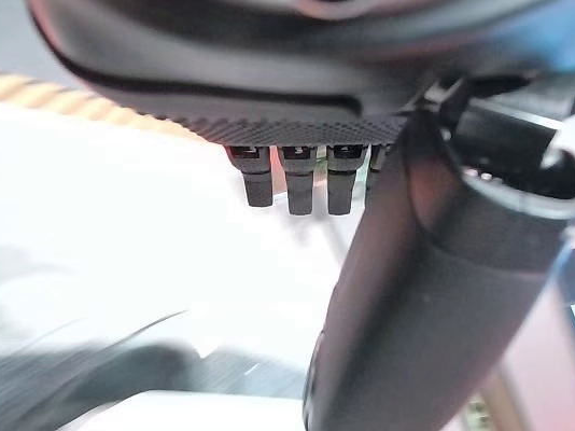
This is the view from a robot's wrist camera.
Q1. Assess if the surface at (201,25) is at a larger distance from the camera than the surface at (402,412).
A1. Nope.

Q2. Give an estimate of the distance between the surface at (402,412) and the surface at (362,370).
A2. Approx. 1.6 cm.

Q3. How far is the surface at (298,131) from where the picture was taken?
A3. Approx. 7.6 cm.

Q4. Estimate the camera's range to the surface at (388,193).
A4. Approx. 6.2 cm.

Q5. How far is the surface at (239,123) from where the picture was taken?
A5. Approx. 7.3 cm.

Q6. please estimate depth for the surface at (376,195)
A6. Approx. 6.7 cm.

